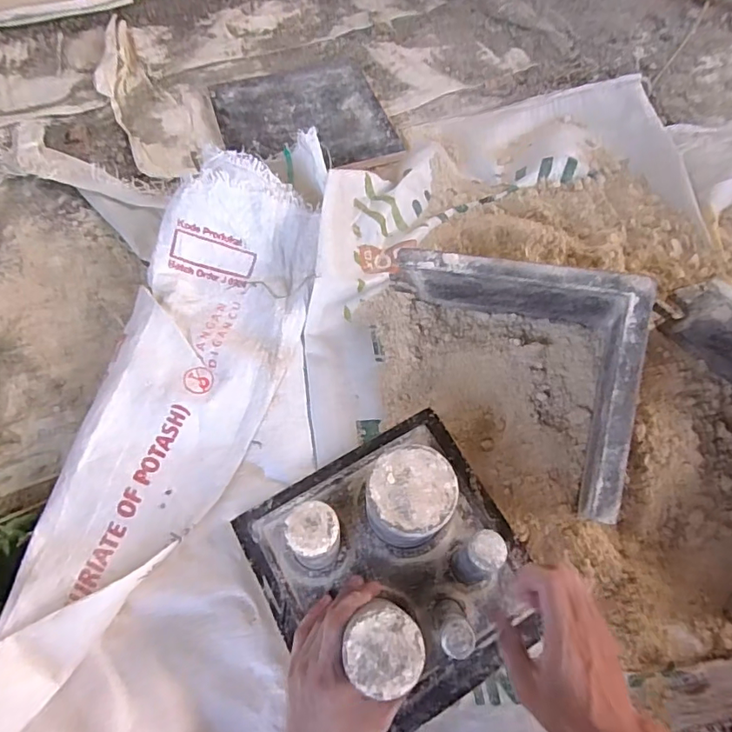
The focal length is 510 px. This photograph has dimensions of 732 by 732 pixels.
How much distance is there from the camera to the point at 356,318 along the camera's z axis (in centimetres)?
61.4

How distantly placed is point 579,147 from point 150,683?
32.21 inches

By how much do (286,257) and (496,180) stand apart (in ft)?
1.039

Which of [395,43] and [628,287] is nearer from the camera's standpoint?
[628,287]

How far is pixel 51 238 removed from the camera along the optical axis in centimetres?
68.6

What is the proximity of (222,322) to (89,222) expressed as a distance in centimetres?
27.5

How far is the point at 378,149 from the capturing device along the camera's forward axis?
28.51 inches

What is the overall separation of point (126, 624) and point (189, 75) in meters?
0.801

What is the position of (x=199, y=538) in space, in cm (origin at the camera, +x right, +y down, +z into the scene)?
(-16.6, 17.2, 50.7)

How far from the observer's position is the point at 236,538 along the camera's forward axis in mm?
509

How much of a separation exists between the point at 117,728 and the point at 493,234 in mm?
613

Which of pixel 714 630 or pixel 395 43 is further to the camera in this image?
pixel 395 43

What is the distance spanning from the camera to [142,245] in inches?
26.25

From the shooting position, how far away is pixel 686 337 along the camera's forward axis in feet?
1.764

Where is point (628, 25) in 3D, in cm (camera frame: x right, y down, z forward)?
(43.1, -56.0, 83.9)

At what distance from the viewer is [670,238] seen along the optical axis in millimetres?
638

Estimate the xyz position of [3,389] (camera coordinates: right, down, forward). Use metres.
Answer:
(-0.420, 0.027, 0.591)

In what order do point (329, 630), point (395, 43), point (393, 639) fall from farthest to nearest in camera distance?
point (395, 43)
point (329, 630)
point (393, 639)

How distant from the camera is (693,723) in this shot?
16.93 inches

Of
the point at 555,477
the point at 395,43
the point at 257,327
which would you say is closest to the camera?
the point at 555,477

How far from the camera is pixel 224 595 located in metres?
0.488

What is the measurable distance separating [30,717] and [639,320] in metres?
0.595

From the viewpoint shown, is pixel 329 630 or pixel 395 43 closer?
pixel 329 630
